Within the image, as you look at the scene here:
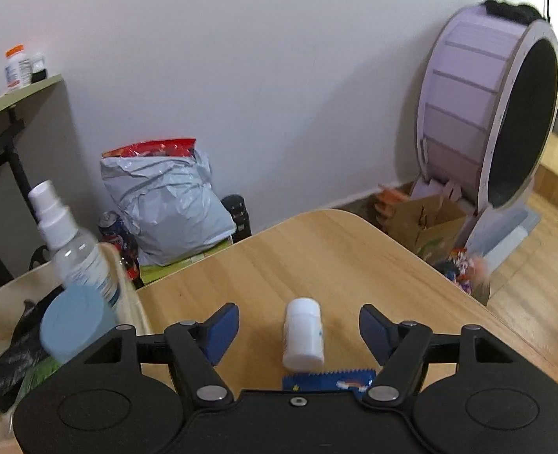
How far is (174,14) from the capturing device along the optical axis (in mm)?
494

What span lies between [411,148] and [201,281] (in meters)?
1.082

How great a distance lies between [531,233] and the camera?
1.001m

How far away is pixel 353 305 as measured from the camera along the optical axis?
21.8 centimetres

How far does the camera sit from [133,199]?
0.589 metres

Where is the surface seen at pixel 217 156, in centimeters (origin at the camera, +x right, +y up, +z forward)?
(-16.6, 18.8, 75.4)

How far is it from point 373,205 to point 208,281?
0.924 m

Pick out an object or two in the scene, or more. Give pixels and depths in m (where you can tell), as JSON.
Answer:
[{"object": "wooden table", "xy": [330, 253], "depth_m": 0.267}, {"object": "clear spray bottle", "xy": [75, 253]}, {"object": "blue sachet", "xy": [332, 381], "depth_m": 0.161}, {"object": "cream container", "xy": [134, 304], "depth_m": 0.147}, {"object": "small white bottle", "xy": [303, 340], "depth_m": 0.169}, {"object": "blue-lidded jar", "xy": [75, 322], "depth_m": 0.121}]

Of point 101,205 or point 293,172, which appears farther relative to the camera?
point 293,172

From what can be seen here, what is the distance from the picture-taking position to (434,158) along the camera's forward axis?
0.883 m

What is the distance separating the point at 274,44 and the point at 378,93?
1.328 ft

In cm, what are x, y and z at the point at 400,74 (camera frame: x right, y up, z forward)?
(40.7, 52.9, 84.7)

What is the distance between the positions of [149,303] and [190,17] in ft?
2.018

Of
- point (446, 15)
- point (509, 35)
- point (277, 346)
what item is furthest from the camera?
point (446, 15)

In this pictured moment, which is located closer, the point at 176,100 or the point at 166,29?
the point at 166,29

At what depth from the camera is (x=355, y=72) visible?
78.1 centimetres

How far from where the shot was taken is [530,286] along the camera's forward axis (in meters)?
0.779

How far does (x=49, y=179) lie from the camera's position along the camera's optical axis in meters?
0.552
